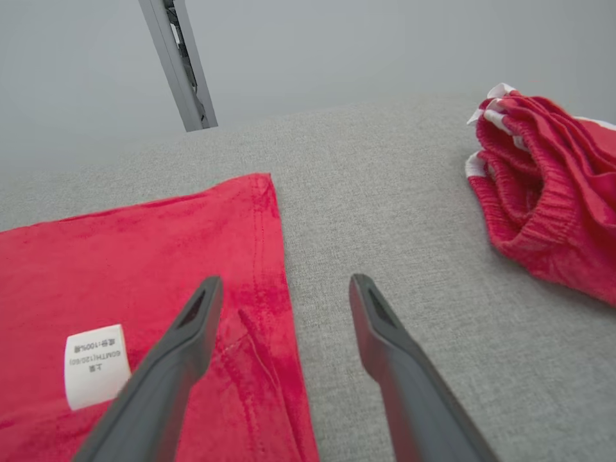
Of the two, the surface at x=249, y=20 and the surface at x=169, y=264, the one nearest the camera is the surface at x=169, y=264.
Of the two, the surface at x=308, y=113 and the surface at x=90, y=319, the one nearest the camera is the surface at x=90, y=319.
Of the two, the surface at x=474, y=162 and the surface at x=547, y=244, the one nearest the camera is the surface at x=547, y=244.
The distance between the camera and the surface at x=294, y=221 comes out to 210 millimetres.
